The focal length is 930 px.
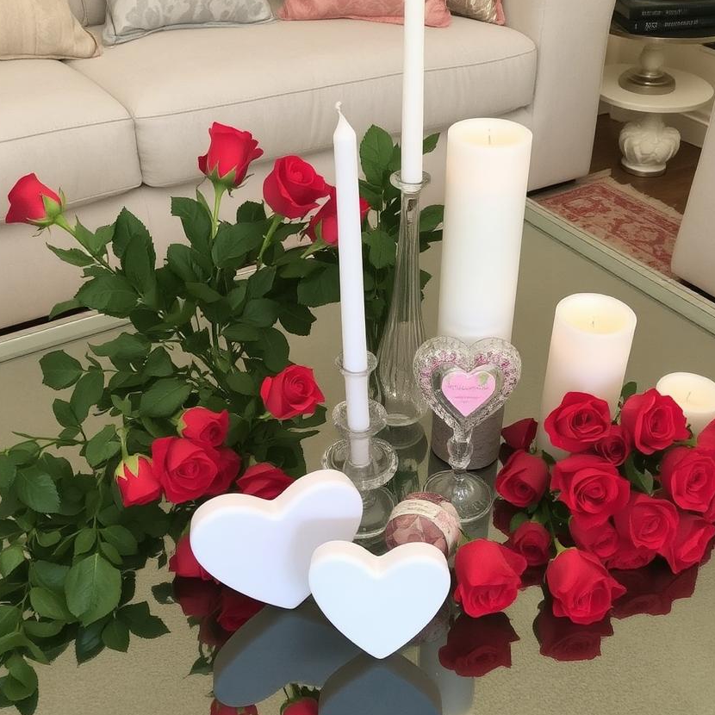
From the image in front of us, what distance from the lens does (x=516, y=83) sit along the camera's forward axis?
2.12m

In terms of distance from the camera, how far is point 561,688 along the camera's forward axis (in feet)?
2.47

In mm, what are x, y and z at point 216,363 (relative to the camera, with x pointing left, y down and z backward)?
(137, 6, -907)

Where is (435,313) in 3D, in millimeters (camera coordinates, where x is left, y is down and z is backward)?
(-98, -55, -1162)

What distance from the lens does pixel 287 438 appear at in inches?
36.3

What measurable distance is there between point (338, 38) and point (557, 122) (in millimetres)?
613

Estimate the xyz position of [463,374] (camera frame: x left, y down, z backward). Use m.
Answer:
(-0.09, 0.01, -0.79)

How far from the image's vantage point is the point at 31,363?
44.9 inches

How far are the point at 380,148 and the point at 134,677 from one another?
1.76ft

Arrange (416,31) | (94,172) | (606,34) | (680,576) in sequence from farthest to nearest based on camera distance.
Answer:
(606,34) → (94,172) → (680,576) → (416,31)

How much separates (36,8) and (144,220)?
466 millimetres

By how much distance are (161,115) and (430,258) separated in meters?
0.72

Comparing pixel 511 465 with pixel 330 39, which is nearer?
pixel 511 465

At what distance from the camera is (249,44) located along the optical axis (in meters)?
1.94

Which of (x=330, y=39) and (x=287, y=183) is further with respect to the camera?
(x=330, y=39)

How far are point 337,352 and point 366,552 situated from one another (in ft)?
1.56

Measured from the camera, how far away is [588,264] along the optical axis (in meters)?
1.29

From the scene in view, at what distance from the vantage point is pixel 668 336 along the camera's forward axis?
1.15 meters

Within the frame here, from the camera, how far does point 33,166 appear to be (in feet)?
5.40

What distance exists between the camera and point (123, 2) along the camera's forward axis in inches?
77.7

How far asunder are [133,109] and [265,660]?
1.25m

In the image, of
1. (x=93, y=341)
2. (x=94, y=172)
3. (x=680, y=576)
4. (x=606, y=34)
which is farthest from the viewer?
(x=606, y=34)
